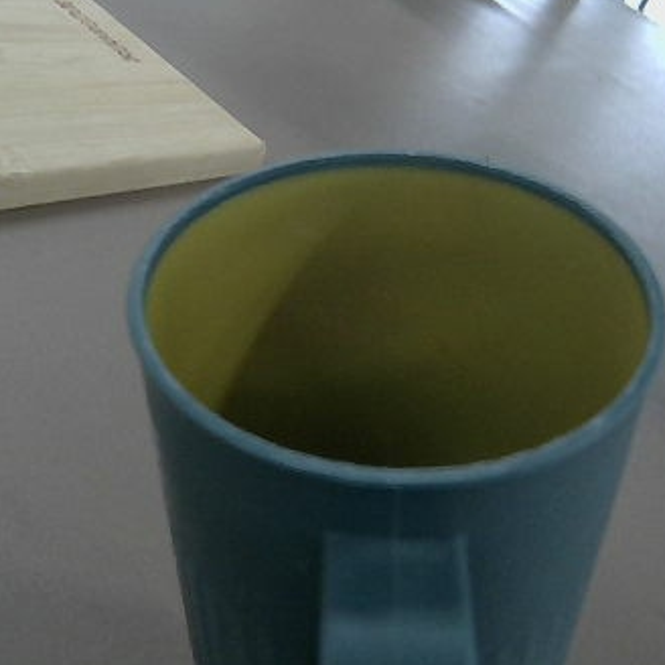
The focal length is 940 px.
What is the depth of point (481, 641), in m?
0.122
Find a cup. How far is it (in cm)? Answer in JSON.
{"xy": [398, 349], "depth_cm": 16.9}
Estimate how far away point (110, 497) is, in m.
0.279
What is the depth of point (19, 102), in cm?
41.5
